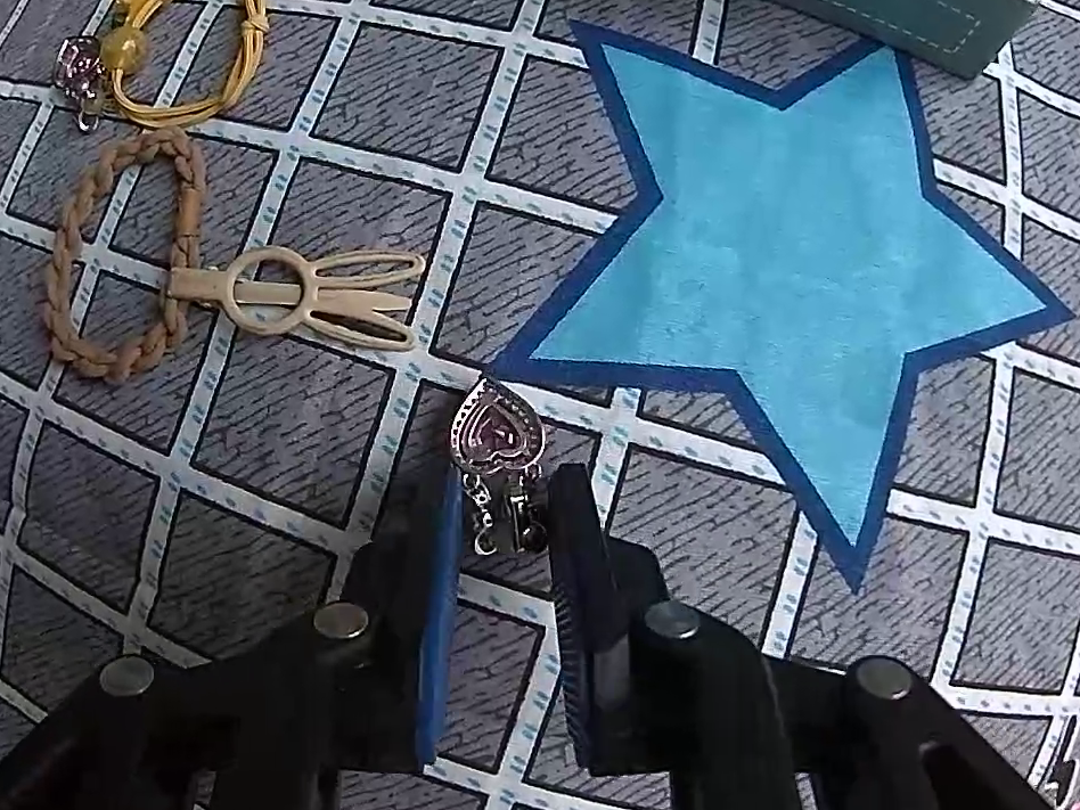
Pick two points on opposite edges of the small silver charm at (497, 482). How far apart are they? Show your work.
Actual size ~ 3.3 cm
Edges: (495, 381), (499, 551)
Size in pixels = sqrt((499 - 495)**2 + (551 - 381)**2) = 170 px
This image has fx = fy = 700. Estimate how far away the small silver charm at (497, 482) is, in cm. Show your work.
Distance = focal length * actual size / size in pixels = 700 * 3.3 / 170 = 13.6 cm
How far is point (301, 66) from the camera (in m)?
0.161
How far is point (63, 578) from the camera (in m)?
0.133
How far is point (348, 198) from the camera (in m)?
0.150
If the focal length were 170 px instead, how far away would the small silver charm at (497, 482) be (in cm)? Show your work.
Distance = focal length * actual size / size in pixels = 170 * 3.3 / 170 = 3.3 cm
